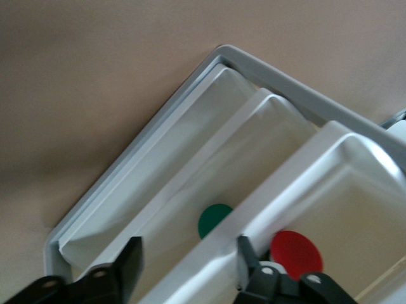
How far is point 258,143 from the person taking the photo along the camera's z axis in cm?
19.1

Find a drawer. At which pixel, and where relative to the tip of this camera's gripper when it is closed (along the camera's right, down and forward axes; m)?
(316,190), offset (0.088, -0.037, 0.005)

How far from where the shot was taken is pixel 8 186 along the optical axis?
0.216 m

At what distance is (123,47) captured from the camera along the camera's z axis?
0.632 ft

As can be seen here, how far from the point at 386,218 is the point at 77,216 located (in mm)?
270

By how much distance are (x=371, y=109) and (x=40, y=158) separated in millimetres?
579

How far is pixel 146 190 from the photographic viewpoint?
0.263 meters

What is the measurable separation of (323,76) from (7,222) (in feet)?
1.374

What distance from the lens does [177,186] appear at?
0.612 ft

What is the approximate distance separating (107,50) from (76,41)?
22 mm

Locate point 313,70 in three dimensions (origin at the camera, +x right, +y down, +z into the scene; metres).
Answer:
(0.147, -0.114, 0.330)

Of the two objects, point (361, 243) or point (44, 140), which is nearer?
point (361, 243)

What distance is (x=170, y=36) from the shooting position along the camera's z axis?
206 mm

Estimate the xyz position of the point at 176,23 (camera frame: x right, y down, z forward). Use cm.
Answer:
(-2.3, -10.9, 20.1)

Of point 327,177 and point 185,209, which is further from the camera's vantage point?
point 185,209

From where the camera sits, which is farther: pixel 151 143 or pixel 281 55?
pixel 281 55

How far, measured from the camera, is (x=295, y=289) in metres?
0.105

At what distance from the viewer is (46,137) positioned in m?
0.206
